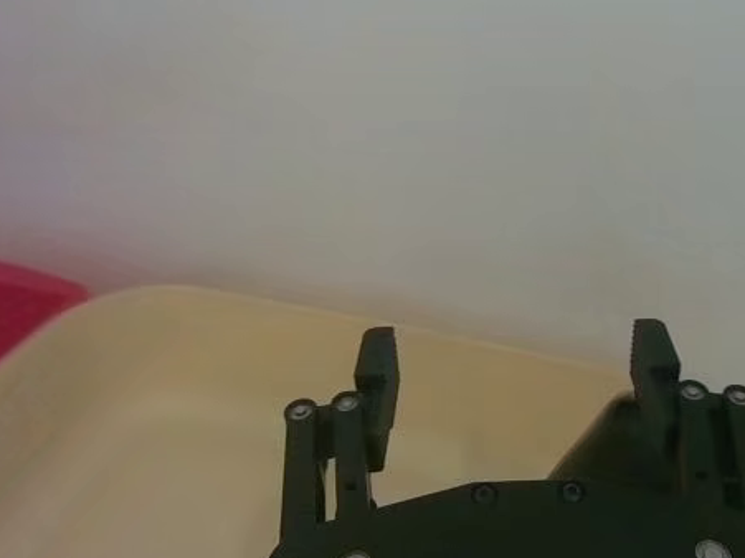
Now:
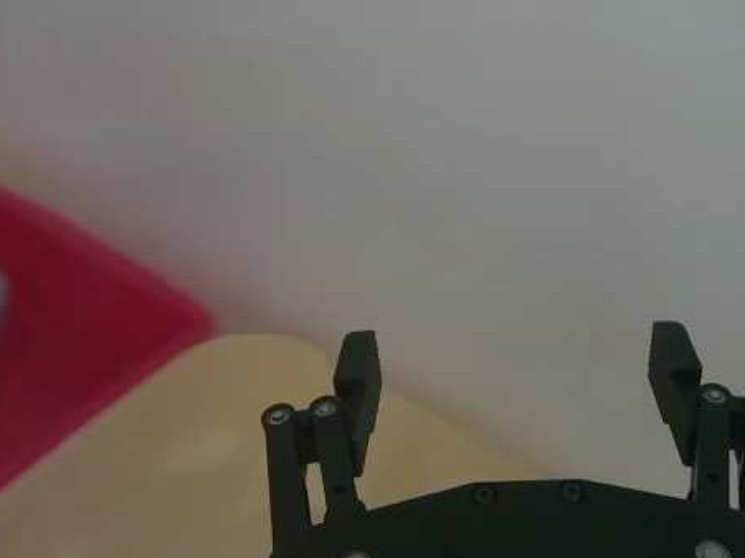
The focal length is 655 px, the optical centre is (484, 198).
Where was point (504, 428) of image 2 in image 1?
[439, 312]
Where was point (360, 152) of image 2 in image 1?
[186, 73]
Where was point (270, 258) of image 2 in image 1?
[147, 218]
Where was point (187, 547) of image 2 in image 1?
[130, 519]
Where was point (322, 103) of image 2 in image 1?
[126, 33]
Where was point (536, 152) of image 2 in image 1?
[356, 8]
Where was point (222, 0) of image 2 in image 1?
out of view
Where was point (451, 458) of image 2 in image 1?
hidden
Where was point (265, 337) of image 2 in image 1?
[150, 292]
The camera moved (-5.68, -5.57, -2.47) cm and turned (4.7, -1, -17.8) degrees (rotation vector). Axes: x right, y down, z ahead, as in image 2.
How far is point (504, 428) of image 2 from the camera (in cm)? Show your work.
In image 1: (439, 312)
Lens distortion: small
With the camera's turn undone = (439, 312) rotated by (-4.7, 1, 17.8) degrees = (408, 349)
Disparity in x = 408 - 504 = -96 px
Pixels from centre = 408 - 484 = -76 px
Depth = (focal length * move right - pixels from centre * move ahead) / disparity = (655 * (-5.68) - (-76) * (-2.47)) / (-96) = (-3720.4 - 187.72) / (-96) = -3908.12 / (-96) = 40.7 cm
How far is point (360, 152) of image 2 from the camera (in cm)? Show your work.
In image 1: (186, 73)
Lens distortion: small
With the camera's turn undone = (186, 73) rotated by (-4.7, 1, 17.8) degrees = (247, 47)
Disparity in x = 247 - 360 = -113 px
Pixels from centre = 247 - 484 = -237 px
Depth = (focal length * move right - pixels from centre * move ahead) / disparity = (655 * (-5.68) - (-237) * (-2.47)) / (-113) = (-3720.4 - 585.39) / (-113) = -4305.79 / (-113) = 38.1 cm
